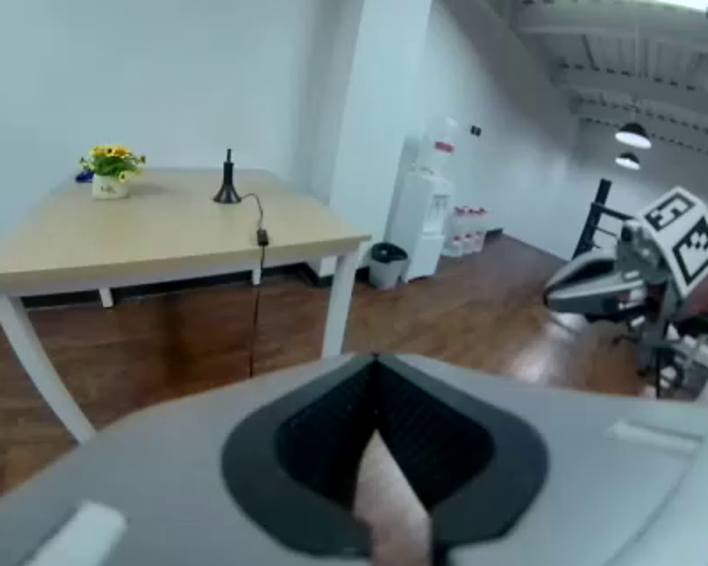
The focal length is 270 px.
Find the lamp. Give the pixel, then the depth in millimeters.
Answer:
[226,187], 752 millimeters

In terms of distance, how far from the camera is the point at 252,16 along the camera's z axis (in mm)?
807

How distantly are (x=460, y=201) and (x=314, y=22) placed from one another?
2.063 m

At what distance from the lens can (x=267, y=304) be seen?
1.426m

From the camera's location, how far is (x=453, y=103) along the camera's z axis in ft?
5.945

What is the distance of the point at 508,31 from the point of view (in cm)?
167.7

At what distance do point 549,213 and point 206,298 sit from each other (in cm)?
530.1

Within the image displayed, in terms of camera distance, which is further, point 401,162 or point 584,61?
point 584,61

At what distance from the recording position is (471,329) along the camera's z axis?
5.222 ft

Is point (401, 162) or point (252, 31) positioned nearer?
point (252, 31)

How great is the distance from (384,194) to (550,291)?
1.427 metres

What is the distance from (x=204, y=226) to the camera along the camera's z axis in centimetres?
59.8

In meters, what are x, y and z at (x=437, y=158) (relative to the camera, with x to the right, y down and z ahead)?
(0.554, -0.797, 1.576)

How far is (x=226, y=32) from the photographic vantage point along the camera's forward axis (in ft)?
2.609

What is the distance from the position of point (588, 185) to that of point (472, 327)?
13.589ft

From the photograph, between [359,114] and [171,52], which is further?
[359,114]

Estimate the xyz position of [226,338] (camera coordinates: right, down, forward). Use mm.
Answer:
(-572, 264, 1171)

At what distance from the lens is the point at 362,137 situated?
1291 millimetres
